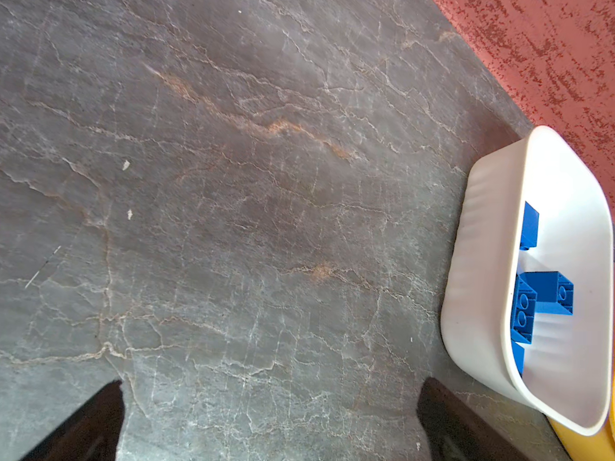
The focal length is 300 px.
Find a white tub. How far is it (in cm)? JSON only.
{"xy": [569, 351], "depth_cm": 30.2}
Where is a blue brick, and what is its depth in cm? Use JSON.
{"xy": [554, 288], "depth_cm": 29.8}
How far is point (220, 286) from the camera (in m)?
0.202
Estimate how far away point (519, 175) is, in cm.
26.6
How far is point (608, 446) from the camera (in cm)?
27.8
